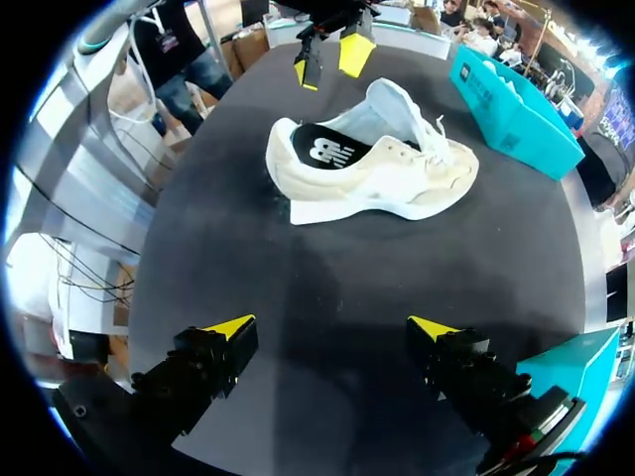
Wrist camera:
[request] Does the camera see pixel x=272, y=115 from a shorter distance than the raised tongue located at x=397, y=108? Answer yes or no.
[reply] No
